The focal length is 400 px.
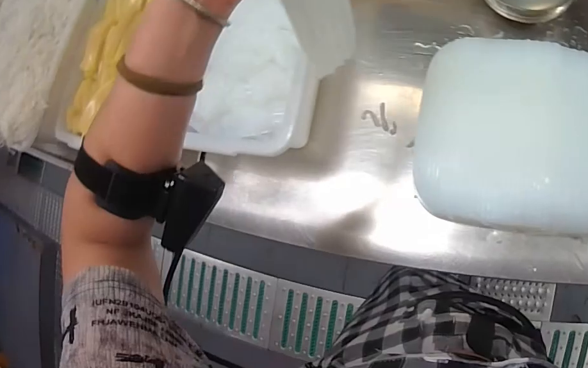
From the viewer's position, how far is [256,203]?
25.21 inches

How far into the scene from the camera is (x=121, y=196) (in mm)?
257

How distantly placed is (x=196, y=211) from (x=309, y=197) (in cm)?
33.7

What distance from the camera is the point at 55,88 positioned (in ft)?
2.23

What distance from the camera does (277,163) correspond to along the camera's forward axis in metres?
0.64

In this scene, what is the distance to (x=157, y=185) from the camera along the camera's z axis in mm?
275

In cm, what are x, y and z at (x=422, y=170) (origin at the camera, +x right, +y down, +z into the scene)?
(16.2, -1.5, 48.1)

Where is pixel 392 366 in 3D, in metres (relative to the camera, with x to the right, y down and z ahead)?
(0.062, 0.129, 0.248)

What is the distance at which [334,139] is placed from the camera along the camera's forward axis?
611 mm

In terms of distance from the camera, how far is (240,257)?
1.47 meters

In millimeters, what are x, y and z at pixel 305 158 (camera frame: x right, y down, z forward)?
(18, -40, 628)

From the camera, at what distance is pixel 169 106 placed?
24.9 centimetres

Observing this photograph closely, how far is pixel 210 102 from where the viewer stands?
0.62 m
